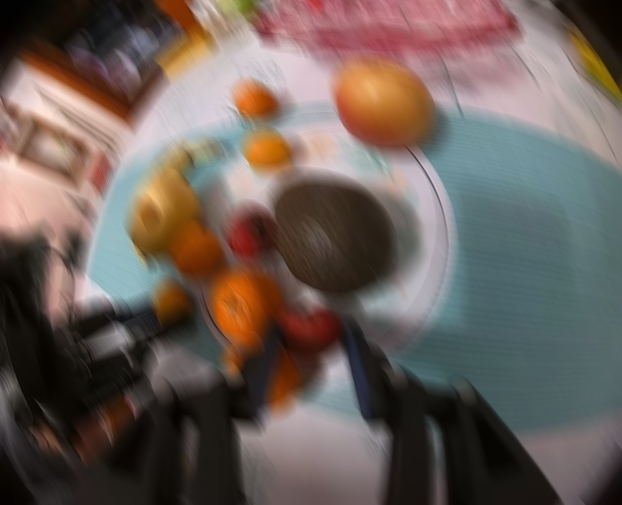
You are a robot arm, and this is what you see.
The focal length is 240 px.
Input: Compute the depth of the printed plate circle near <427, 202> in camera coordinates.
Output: Approximately 13.2 cm
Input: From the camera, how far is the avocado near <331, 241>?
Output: Approximately 9.6 cm
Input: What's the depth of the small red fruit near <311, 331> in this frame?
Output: Approximately 10.9 cm
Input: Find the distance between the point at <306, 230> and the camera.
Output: Approximately 10.1 cm
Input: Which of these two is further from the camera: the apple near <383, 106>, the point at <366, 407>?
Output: The apple near <383, 106>
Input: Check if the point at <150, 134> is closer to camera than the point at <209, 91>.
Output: No
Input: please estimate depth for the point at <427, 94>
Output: Approximately 9.7 cm
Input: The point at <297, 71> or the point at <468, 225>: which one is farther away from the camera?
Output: The point at <297, 71>
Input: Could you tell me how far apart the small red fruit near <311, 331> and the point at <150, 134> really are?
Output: Approximately 45.7 cm
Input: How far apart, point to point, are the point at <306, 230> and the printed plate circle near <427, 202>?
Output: Approximately 8.5 cm
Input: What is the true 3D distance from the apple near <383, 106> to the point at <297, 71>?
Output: Approximately 17.9 cm
